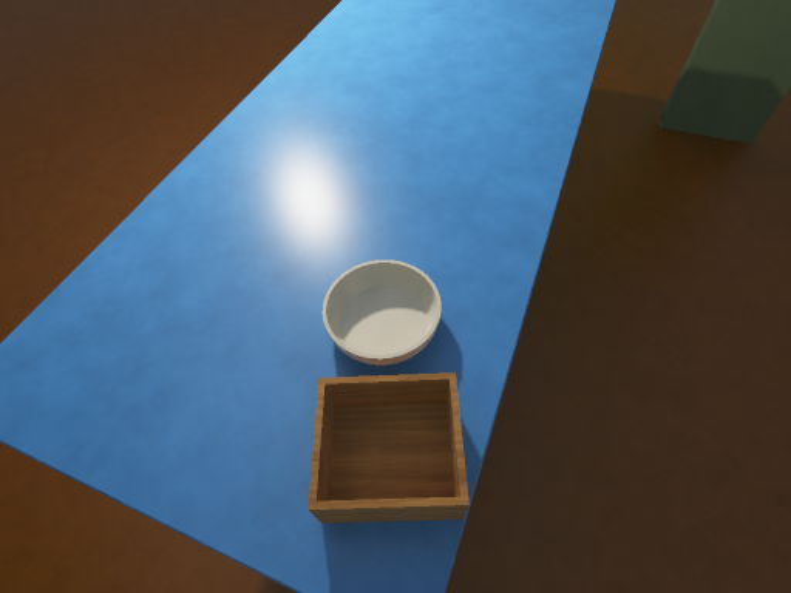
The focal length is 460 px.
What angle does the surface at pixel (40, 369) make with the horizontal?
0 degrees
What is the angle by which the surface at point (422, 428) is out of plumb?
90 degrees
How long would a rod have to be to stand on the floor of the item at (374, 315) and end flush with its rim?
1.4 inches
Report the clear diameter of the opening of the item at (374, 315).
5.4 inches
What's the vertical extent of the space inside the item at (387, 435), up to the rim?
2.5 inches
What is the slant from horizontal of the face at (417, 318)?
0 degrees
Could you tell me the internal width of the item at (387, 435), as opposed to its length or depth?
4.5 inches
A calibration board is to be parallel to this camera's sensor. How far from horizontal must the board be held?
35 degrees
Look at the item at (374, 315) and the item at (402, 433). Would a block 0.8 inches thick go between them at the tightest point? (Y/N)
Y
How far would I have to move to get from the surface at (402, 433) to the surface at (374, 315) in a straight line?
6.4 inches
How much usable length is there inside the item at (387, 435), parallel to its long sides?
5.1 inches
